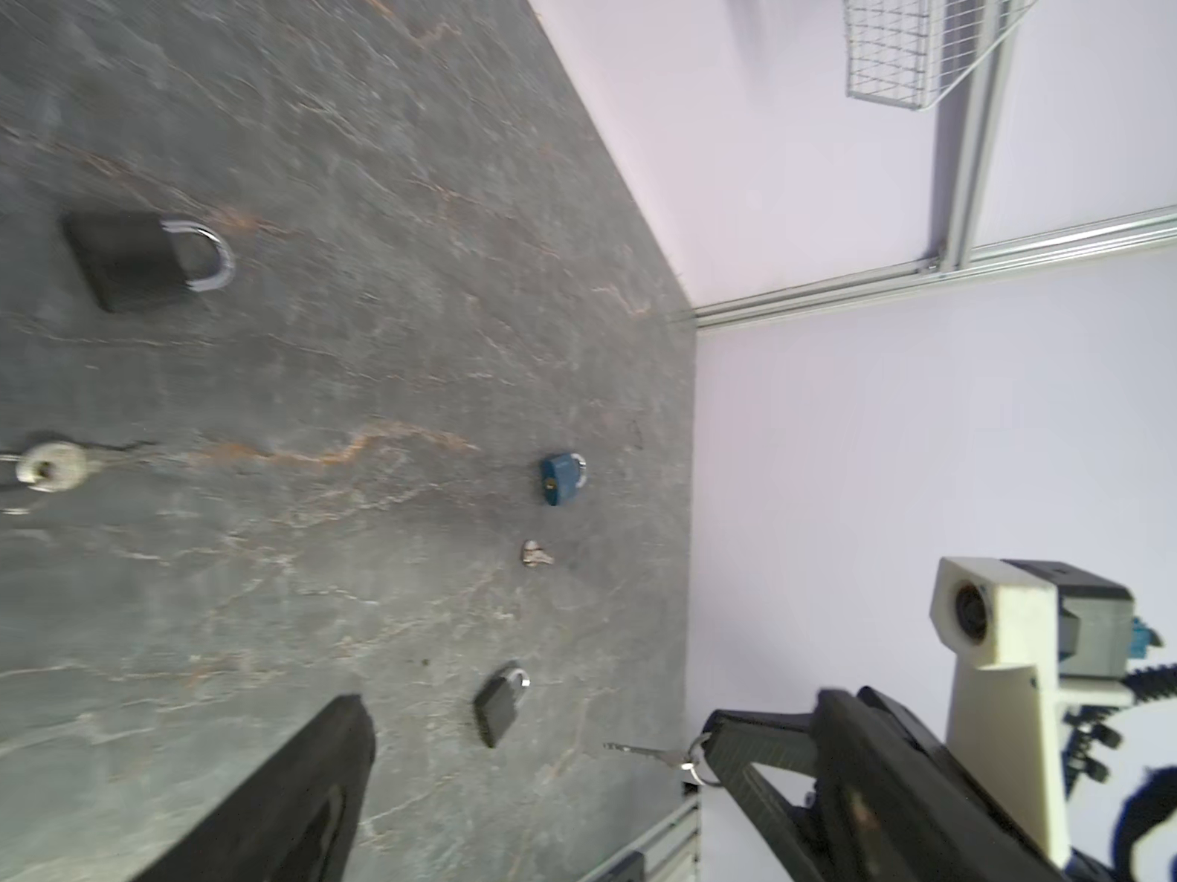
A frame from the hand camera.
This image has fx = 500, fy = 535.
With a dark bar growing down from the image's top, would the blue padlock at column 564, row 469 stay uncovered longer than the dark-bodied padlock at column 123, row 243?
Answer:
yes
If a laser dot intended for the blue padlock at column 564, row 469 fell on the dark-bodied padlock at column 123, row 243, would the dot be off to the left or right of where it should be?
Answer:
left
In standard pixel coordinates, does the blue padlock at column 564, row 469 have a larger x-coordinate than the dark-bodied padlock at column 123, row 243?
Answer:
yes
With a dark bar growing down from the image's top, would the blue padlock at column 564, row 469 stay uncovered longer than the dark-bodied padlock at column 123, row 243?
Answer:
yes
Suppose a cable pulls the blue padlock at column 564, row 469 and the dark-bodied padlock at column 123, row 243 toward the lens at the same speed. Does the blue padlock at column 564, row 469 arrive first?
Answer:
no
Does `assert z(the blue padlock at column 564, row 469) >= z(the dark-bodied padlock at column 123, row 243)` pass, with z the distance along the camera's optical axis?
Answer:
yes
